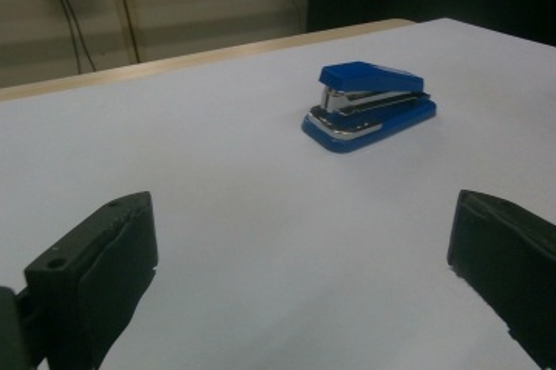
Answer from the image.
Q1. If the fingers spread to 0.03 metres, is the blue stapler narrow enough for them? Return a boolean.
A1. false

Q2. Is a gripper opening of 0.04 metres too small to fit around the blue top cover at (357,76)? Return a boolean.
A2. false

Q3. From the blue top cover at (357,76) to the blue stapler at (374,104): what is the 3D move in camera-relative left/right, up/down and forward/back?
A3. right: 0.023 metres, down: 0.014 metres and forward: 0.030 metres

